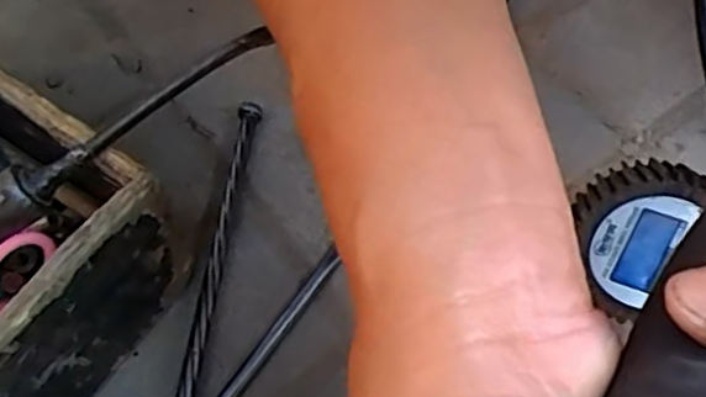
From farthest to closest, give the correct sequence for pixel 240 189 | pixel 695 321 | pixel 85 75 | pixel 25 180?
pixel 85 75
pixel 240 189
pixel 25 180
pixel 695 321

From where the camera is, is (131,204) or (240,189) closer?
(131,204)

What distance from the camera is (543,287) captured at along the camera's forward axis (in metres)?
0.164

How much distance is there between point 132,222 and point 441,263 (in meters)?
0.175

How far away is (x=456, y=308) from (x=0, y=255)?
22.4 cm

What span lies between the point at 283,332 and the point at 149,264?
0.079 meters

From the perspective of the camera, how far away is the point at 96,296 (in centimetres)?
30.2

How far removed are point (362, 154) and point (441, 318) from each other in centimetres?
4.8

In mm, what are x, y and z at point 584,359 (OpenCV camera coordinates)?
(50, 35, 163)

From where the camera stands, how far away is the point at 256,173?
0.412 metres

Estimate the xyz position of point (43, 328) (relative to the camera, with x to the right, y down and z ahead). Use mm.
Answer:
(-122, 51, 280)

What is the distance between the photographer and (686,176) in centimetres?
32.7

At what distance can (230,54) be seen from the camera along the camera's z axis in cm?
30.5

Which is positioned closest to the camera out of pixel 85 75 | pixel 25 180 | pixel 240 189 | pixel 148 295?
pixel 25 180

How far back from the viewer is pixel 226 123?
0.426 metres

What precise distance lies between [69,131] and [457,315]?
0.723 feet

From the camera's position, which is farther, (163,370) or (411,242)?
(163,370)

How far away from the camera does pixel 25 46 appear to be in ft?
1.489

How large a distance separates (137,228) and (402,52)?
0.521 feet

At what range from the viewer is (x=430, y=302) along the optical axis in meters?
0.155

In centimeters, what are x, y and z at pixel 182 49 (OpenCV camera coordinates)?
(-11.1, -9.6, 46.6)

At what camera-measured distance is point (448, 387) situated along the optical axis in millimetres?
145

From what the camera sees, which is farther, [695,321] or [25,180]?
[25,180]
